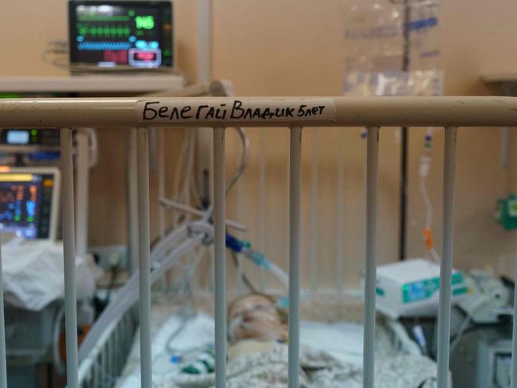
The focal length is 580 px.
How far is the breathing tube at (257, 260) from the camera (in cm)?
174.6
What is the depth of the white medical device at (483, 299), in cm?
194.9
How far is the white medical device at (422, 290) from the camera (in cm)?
194.5
